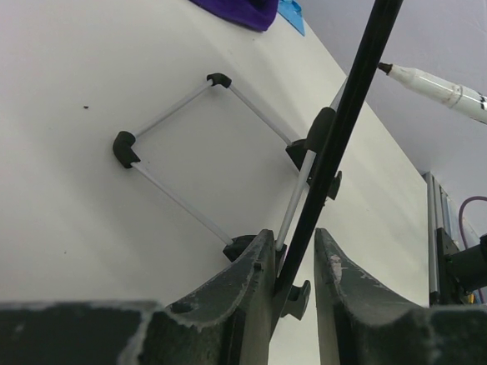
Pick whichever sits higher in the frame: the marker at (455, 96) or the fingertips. the marker at (455, 96)
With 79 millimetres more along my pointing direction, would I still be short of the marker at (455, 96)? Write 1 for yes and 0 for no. 0
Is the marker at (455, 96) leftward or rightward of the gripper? right
